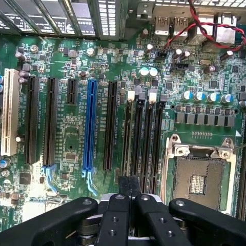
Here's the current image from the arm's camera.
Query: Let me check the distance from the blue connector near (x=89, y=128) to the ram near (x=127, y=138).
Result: 4.0cm
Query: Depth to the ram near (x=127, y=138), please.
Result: 20.8cm
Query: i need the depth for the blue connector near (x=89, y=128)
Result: 20.3cm
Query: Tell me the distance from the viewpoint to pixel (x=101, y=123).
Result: 20.7cm
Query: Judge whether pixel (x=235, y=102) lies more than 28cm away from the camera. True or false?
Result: false
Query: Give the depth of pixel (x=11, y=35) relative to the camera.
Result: 19.9cm
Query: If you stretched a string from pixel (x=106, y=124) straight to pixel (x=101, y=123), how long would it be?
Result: 0.5cm
